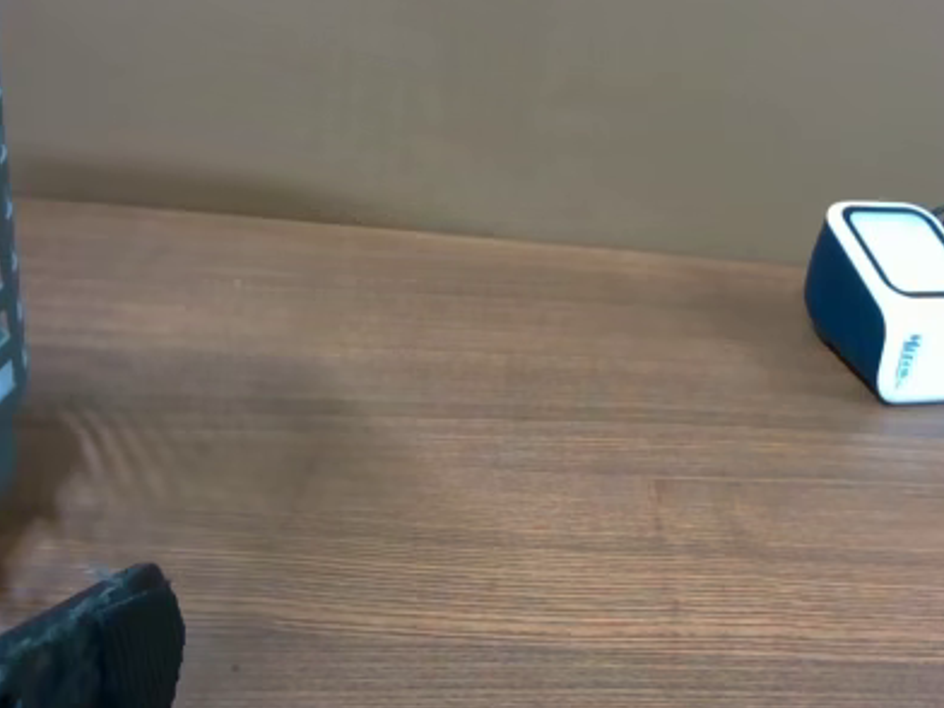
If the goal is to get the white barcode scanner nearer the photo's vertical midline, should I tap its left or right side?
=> right
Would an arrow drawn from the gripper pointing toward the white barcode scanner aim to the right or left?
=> right
